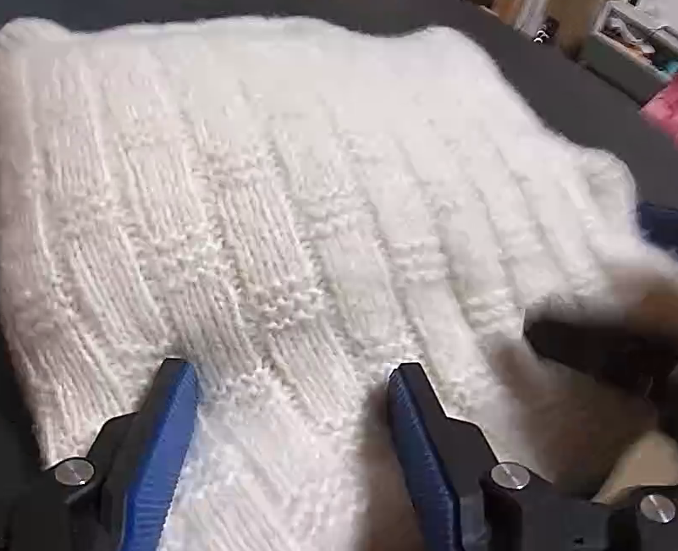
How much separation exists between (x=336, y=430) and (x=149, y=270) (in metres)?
0.061

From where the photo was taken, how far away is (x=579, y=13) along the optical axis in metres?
2.287

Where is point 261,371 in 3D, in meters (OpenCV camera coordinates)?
(-0.019, 0.024, 0.127)

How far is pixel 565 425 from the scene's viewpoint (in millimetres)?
153

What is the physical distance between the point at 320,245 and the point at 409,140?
0.058 meters

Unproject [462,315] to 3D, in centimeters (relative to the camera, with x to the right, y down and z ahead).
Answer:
(3.7, 1.2, 15.1)

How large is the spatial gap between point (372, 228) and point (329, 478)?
6.9 centimetres

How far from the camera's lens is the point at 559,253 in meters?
0.169

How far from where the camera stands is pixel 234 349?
0.126m

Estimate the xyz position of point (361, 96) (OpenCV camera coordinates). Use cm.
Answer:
(0.9, -6.5, 18.1)

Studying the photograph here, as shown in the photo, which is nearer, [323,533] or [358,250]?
[323,533]

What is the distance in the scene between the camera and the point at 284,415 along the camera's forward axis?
0.123 metres

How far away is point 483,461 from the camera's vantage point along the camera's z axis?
0.284ft

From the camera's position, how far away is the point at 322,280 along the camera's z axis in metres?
0.137

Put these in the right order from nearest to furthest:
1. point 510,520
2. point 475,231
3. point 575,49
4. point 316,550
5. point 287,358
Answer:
point 510,520, point 316,550, point 287,358, point 475,231, point 575,49

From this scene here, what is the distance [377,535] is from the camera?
0.372ft

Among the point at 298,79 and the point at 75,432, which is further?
the point at 298,79

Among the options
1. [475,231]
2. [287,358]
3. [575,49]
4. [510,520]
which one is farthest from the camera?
[575,49]

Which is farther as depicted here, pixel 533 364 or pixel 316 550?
pixel 533 364

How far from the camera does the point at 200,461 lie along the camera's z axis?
0.111 meters

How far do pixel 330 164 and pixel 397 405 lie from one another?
2.91 inches

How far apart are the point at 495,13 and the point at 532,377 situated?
6.464 feet

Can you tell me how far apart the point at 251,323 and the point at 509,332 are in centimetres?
7.8
